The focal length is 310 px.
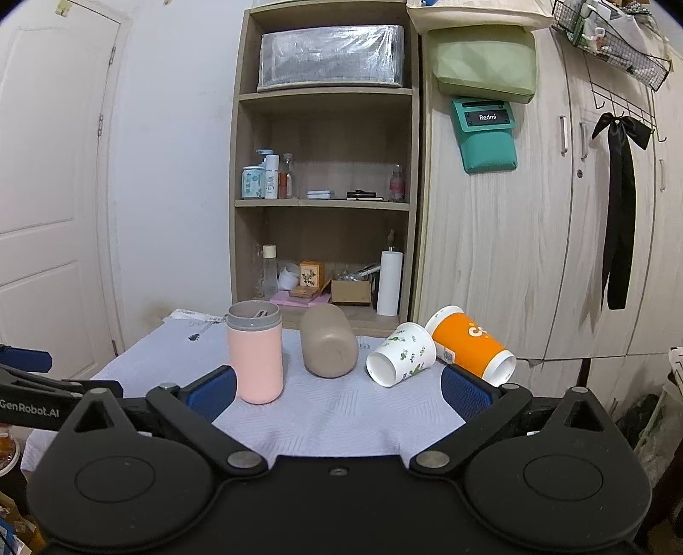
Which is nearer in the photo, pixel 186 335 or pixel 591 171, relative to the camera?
pixel 186 335

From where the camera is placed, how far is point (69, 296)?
1.017 meters

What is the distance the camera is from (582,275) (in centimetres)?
65.2

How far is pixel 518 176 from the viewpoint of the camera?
2.023ft

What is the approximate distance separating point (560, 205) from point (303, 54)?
756 mm

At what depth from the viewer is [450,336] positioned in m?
0.433

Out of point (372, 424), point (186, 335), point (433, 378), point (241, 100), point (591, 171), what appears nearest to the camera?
point (372, 424)

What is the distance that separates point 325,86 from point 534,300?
2.489 ft

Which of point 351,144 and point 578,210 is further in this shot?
point 351,144

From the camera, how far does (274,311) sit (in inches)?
13.98

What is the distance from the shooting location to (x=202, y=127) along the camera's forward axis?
1070mm

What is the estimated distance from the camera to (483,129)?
1.848 feet

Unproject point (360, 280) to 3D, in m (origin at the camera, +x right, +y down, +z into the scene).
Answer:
(0.073, -0.048, 0.979)

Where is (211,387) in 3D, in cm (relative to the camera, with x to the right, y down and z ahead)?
(-4.6, 3.3, 10.6)

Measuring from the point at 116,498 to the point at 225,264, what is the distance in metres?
1.257

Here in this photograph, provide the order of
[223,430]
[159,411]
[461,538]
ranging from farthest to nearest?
[223,430]
[159,411]
[461,538]

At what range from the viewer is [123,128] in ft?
3.533

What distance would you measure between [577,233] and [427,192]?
0.418 metres

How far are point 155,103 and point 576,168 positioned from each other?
5.153 ft

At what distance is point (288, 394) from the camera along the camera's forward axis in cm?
37.9

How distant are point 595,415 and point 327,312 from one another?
0.404 m

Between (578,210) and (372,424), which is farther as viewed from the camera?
(578,210)

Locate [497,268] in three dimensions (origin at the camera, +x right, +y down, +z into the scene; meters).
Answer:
(0.385, -0.065, 0.687)
